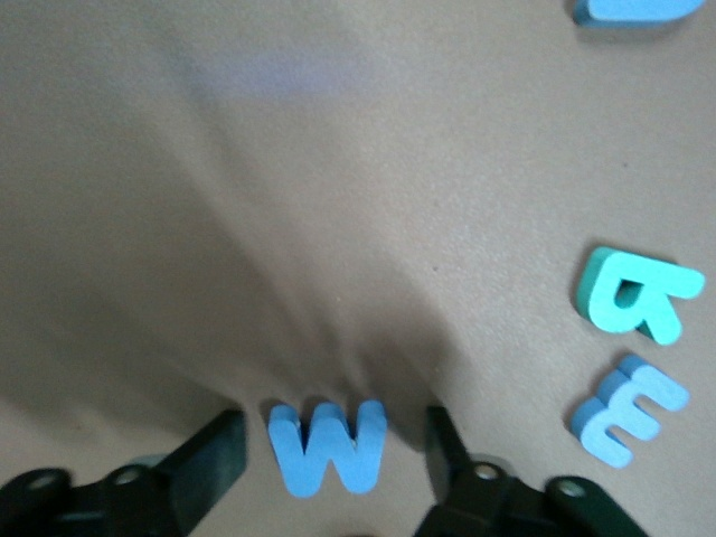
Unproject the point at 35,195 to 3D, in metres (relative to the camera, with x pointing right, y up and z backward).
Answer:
(-0.091, 0.022, -0.120)

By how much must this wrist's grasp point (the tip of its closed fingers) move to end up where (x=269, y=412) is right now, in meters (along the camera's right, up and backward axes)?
(-0.021, 0.016, 0.020)

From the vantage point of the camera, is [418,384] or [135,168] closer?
[135,168]

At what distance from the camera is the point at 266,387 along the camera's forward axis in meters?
0.142

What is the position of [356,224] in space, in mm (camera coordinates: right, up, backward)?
(-2, 14, -128)

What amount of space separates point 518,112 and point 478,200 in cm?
2.7

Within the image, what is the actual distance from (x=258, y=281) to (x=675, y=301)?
135 millimetres

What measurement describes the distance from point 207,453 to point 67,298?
63 mm

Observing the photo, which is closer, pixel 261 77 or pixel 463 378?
pixel 261 77

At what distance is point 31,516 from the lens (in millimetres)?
92

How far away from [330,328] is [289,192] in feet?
0.144

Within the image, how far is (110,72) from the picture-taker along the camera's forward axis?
0.113 m

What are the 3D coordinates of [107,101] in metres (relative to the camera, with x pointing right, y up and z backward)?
(-0.068, 0.046, -0.115)

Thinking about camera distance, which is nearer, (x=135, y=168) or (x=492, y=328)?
(x=135, y=168)

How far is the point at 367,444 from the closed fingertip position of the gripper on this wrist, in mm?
26

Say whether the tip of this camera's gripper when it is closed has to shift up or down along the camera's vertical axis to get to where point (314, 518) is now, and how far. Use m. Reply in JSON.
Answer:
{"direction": "down", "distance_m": 0.028}

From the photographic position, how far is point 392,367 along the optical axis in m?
0.143

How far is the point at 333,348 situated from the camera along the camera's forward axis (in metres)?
0.139

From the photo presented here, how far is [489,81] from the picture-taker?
0.390 feet

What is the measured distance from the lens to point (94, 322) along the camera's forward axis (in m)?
0.132

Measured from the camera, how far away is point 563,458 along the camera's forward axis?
0.517 feet

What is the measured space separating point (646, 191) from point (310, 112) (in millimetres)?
103

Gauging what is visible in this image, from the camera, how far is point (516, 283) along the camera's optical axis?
0.448 ft

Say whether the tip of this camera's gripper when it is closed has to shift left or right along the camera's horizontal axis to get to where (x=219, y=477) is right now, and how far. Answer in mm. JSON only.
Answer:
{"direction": "left", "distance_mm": 33}

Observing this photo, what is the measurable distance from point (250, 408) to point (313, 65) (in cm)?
10.7
